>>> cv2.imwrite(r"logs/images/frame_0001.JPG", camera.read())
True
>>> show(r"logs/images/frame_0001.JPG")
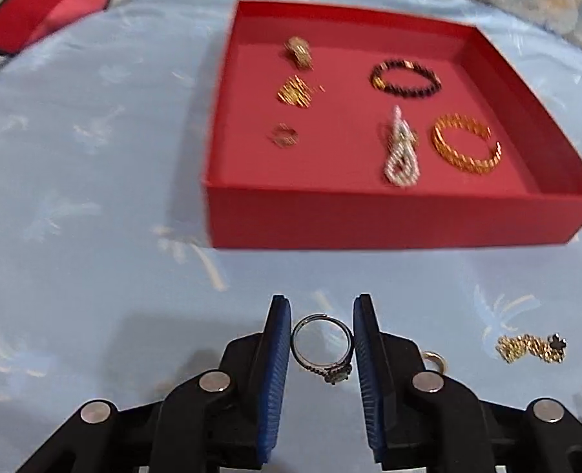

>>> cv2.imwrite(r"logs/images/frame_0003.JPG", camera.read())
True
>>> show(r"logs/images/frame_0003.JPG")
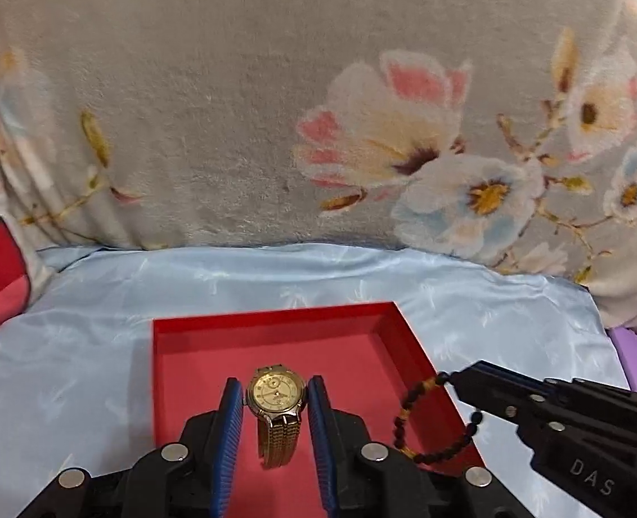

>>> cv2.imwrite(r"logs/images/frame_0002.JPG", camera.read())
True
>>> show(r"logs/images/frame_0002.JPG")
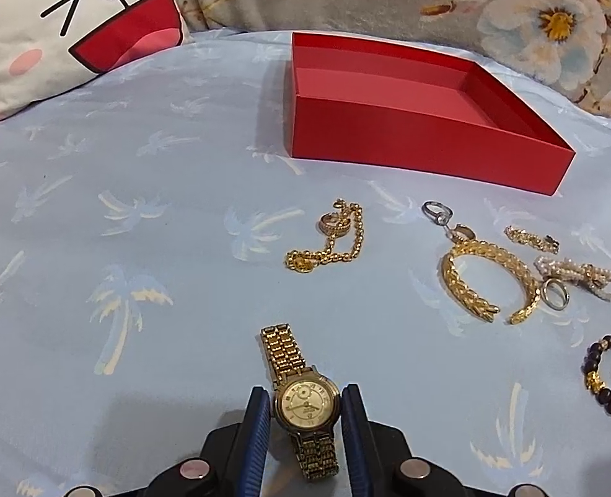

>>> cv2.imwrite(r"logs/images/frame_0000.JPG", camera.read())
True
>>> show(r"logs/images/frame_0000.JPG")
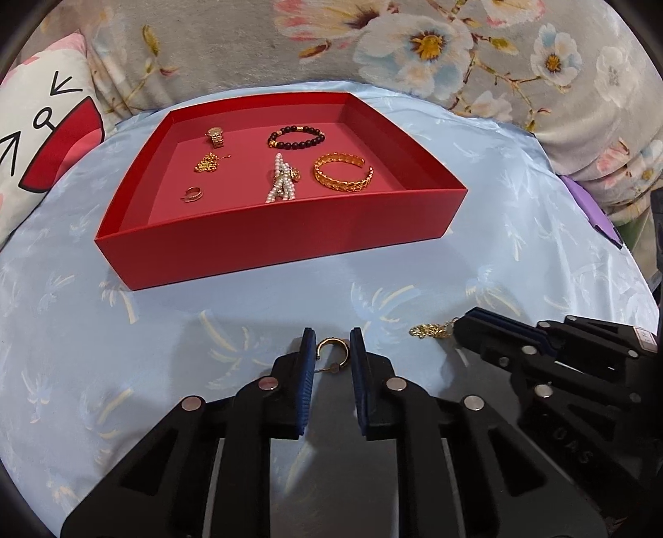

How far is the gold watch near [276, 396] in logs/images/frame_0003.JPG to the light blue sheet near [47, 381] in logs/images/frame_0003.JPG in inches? 10.8
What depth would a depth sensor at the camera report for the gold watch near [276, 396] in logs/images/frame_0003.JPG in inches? 4.1
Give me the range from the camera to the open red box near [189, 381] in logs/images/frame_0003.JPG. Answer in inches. 11.1
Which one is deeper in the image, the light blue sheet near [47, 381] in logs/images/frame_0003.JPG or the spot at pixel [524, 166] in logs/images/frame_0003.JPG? spot at pixel [524, 166] in logs/images/frame_0003.JPG
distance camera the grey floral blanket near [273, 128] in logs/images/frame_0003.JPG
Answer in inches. 13.2
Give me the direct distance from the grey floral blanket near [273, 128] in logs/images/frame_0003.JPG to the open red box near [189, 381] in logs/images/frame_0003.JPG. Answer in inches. 10.2
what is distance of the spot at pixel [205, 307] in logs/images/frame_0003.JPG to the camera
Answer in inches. 13.8
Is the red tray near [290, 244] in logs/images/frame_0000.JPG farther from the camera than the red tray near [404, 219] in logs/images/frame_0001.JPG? No.
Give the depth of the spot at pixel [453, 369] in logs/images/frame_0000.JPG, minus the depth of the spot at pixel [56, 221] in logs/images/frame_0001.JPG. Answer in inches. -3.2
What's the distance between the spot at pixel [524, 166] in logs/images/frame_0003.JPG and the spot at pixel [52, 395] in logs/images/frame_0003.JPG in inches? 23.0
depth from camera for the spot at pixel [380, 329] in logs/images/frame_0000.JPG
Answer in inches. 5.4
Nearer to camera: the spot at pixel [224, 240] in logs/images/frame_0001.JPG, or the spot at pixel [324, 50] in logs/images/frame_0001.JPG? spot at pixel [224, 240] in logs/images/frame_0001.JPG
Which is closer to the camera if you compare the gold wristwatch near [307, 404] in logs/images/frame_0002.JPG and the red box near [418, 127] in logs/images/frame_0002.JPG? gold wristwatch
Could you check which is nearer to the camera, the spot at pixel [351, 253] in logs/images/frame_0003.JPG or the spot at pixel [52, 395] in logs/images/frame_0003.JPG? spot at pixel [52, 395] in logs/images/frame_0003.JPG
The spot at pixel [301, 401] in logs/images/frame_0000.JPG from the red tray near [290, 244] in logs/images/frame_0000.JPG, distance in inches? 3.7
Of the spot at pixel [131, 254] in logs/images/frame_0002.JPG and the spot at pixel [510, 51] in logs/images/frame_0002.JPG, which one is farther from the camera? spot at pixel [510, 51] in logs/images/frame_0002.JPG
